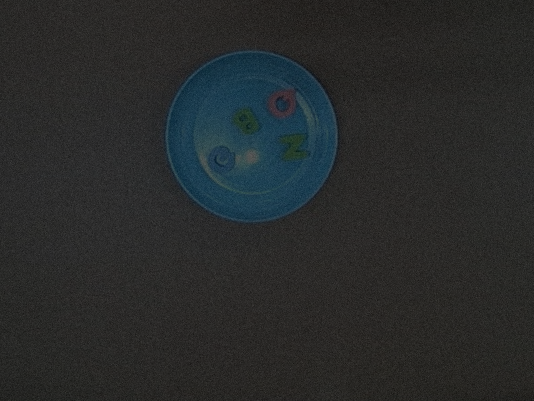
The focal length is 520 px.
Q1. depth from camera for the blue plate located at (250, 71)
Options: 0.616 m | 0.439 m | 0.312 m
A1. 0.616 m

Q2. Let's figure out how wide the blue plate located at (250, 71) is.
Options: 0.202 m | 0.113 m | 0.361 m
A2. 0.202 m

